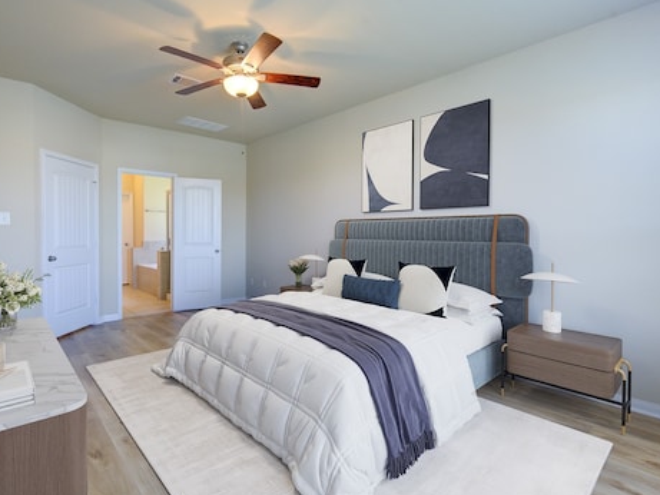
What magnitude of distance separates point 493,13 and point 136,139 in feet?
15.6

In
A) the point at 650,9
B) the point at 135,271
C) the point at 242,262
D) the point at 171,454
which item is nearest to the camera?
the point at 171,454

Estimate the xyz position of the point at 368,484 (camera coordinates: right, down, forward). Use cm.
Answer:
(17, 113, 179)

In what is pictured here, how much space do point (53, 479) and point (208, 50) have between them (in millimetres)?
3097

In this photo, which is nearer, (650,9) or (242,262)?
(650,9)

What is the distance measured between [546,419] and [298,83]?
306 centimetres

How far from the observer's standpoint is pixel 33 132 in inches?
140

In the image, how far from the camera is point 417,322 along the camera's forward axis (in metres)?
2.75

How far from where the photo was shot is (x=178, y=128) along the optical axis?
5.32 m

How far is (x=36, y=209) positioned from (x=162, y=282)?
9.98ft

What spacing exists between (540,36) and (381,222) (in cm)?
218

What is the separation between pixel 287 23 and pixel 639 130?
2702mm

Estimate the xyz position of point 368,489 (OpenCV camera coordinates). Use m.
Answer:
(0.17, 1.15, 1.78)

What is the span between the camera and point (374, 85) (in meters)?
3.91

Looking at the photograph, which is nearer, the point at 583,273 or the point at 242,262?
the point at 583,273

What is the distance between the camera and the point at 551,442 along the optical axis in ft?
7.88

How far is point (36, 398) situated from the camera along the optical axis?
1203 millimetres

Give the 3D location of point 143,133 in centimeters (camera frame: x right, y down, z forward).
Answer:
(-284, -173, 517)

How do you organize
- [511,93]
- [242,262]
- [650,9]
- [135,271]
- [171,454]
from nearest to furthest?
[171,454] → [650,9] → [511,93] → [242,262] → [135,271]

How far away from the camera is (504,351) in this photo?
306 cm

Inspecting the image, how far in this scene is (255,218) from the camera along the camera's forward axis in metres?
6.32

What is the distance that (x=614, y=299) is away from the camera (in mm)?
2945

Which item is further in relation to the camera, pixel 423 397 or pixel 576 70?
pixel 576 70
